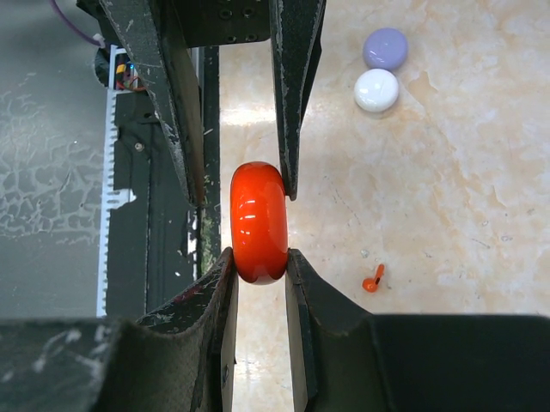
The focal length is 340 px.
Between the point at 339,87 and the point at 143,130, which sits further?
the point at 143,130

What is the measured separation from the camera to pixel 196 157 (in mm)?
135

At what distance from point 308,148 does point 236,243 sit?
0.971ft

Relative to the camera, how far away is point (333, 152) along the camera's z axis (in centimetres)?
39.2

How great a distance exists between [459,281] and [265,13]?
327 mm

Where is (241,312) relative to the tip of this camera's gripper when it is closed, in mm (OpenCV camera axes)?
(-35, 99, 235)

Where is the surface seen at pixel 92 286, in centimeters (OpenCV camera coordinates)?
(-22.6, 9.6, 41.3)

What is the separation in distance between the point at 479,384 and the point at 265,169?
0.106 meters

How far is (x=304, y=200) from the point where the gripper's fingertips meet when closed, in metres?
0.245

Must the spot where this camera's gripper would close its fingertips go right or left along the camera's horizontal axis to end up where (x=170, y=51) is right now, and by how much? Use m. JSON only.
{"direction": "left", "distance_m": 0.031}

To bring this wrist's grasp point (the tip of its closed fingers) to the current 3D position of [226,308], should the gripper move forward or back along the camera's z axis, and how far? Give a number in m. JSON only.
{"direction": "back", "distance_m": 0.053}

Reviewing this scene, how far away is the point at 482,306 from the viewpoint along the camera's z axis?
0.343 metres

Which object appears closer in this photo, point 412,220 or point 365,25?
point 412,220

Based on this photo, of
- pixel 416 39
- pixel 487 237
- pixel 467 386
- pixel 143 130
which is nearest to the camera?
pixel 467 386

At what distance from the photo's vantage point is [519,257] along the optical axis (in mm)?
343

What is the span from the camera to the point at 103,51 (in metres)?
0.463

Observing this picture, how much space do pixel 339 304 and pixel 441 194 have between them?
32.8 cm

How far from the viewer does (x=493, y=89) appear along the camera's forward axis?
1.218 ft

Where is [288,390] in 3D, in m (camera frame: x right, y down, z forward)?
(0.015, 0.198, 0.363)

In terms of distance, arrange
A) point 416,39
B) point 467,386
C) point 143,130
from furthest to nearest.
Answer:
point 143,130 > point 416,39 > point 467,386

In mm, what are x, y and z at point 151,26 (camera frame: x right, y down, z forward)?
(-38, -57, 103)

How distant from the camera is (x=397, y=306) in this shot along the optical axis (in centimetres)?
35.7

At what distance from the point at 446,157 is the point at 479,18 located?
0.562ft

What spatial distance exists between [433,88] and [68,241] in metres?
0.482

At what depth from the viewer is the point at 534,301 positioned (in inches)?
13.22

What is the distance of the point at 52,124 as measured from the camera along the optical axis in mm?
456

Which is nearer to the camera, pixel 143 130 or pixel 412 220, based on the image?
pixel 412 220
